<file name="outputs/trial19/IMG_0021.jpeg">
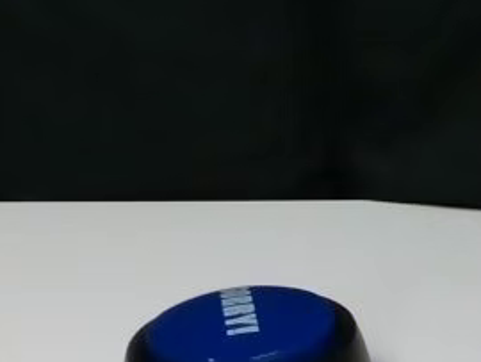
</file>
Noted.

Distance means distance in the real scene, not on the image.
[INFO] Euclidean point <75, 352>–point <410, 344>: 13.7cm
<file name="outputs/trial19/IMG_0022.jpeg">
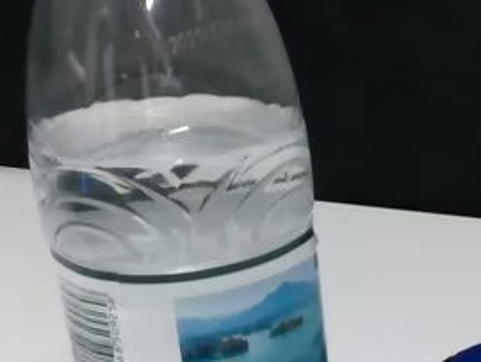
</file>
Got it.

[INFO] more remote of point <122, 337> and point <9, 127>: point <9, 127>
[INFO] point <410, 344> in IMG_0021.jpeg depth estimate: 41.5cm
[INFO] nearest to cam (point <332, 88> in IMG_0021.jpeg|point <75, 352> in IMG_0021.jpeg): point <75, 352> in IMG_0021.jpeg
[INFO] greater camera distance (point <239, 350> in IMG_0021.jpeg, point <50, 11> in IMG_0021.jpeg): point <50, 11> in IMG_0021.jpeg
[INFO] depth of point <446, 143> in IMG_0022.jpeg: 61.9cm
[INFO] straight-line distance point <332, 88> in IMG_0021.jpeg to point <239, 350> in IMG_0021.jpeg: 28.1cm
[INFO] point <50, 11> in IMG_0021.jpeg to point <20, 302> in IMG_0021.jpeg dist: 17.7cm
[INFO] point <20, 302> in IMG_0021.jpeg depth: 51.2cm
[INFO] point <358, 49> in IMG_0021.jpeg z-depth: 57.6cm
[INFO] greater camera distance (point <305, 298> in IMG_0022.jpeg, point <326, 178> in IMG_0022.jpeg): point <326, 178> in IMG_0022.jpeg
